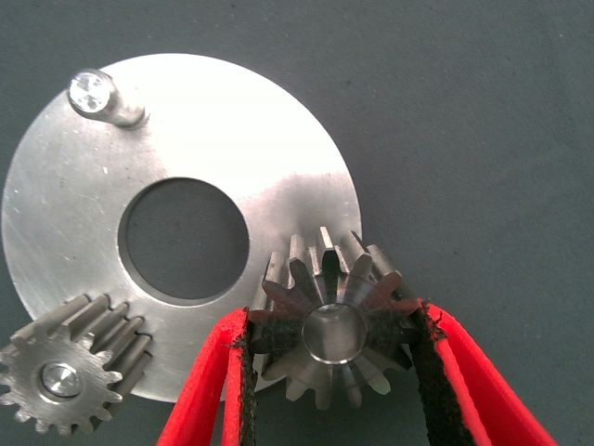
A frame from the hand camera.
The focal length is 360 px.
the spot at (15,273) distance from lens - 14.0 centimeters.
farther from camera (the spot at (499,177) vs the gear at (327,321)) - The spot at (499,177).
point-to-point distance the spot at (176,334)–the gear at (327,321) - 8.6 centimeters.
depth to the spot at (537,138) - 14.3 centimeters.
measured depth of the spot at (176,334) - 14.7 centimeters.
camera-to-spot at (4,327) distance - 14.6 centimeters.
